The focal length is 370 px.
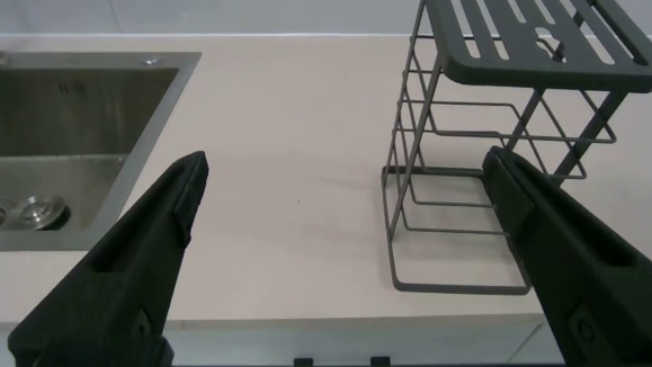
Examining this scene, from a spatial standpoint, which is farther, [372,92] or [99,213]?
[372,92]

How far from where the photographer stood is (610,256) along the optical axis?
0.274 ft

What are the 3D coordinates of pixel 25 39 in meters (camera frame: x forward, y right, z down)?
(0.668, -0.556, -0.266)

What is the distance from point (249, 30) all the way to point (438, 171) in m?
0.489

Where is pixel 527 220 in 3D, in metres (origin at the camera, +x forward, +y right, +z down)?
(0.104, 0.057, 0.010)

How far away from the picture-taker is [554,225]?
0.307 ft

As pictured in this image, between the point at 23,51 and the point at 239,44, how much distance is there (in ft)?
1.233

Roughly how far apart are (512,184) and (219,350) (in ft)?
1.038

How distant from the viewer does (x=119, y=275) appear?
0.249ft

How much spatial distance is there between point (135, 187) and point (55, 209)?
27.2 cm

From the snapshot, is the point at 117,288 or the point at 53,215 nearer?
the point at 117,288

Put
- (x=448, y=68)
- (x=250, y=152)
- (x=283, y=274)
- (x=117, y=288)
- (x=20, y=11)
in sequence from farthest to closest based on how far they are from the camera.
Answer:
(x=20, y=11), (x=250, y=152), (x=283, y=274), (x=448, y=68), (x=117, y=288)

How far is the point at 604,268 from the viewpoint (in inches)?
3.11

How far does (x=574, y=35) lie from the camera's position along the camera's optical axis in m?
0.208

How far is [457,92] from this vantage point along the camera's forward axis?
560mm

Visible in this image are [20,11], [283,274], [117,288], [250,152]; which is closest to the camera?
[117,288]

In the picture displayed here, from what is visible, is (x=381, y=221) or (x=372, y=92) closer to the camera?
(x=381, y=221)

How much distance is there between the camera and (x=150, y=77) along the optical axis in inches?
23.32

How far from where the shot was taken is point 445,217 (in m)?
0.374

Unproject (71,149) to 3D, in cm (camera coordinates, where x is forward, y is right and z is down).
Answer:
(65.5, -46.1, -6.2)

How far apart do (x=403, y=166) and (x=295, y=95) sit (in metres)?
0.210

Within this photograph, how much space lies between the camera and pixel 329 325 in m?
0.301

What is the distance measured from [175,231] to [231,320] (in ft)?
0.709
